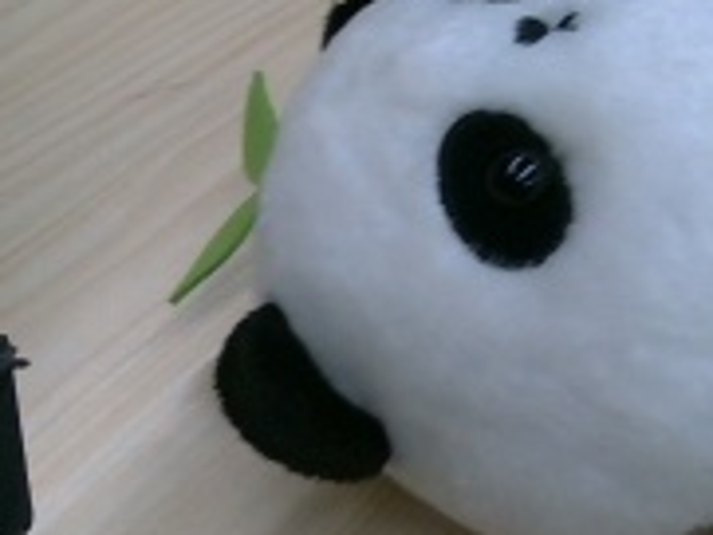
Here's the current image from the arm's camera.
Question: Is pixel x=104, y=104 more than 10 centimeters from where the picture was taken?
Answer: Yes

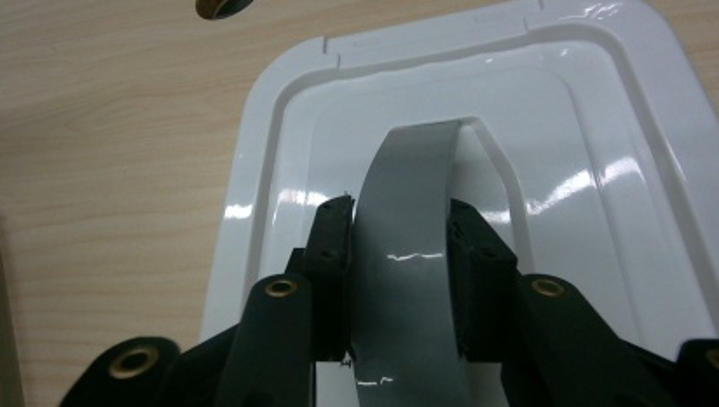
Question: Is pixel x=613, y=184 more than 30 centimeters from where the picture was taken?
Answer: No

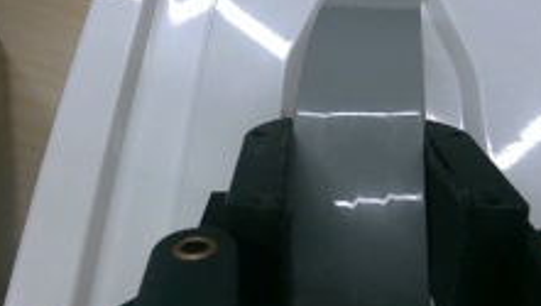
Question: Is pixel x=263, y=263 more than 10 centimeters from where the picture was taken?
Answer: No

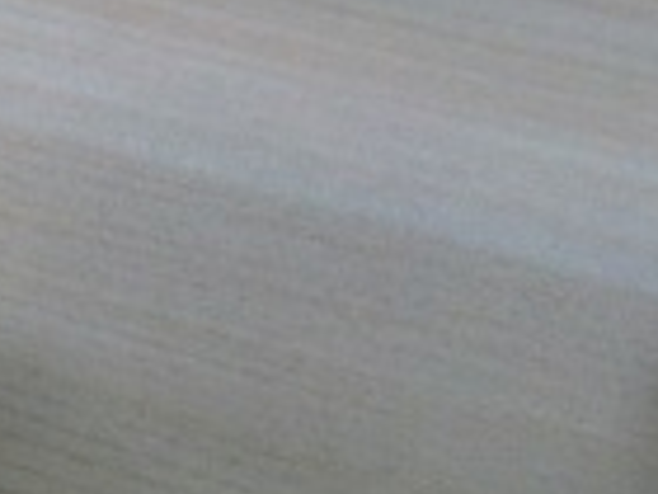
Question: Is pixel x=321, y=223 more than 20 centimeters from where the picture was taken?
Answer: No

